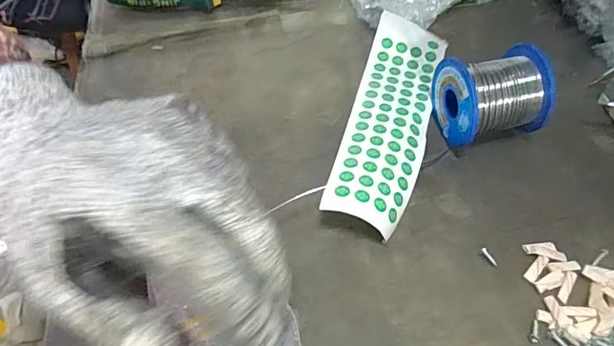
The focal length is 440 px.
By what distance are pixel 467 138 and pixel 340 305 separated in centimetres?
14.9

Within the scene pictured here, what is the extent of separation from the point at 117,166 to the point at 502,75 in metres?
0.269

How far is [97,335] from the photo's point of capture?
0.494ft

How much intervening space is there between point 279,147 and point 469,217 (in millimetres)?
148

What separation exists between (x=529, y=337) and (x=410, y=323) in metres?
0.068

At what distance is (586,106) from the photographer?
13.82 inches

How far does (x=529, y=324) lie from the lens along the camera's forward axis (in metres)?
0.248

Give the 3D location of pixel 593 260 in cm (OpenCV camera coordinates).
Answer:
(18.2, 5.6, 27.0)

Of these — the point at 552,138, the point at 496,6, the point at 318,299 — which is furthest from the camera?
the point at 496,6

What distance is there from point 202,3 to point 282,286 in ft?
1.185

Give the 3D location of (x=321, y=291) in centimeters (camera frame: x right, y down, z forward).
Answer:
(0.9, 7.3, 26.7)

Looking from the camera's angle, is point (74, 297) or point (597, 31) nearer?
point (74, 297)

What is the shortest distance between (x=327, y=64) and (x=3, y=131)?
26.8 cm

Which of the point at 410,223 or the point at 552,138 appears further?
the point at 552,138

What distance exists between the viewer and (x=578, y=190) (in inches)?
11.90

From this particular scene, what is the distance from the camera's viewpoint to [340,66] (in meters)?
0.390

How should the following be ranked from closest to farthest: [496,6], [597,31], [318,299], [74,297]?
[74,297] → [318,299] → [597,31] → [496,6]

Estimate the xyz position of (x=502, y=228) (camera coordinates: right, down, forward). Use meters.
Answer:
(0.131, 0.037, 0.288)

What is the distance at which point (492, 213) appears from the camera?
0.296m

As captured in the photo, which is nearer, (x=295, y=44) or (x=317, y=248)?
(x=317, y=248)

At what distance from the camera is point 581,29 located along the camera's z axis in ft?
1.349

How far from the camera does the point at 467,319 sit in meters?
0.253

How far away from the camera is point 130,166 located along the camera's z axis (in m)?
0.140
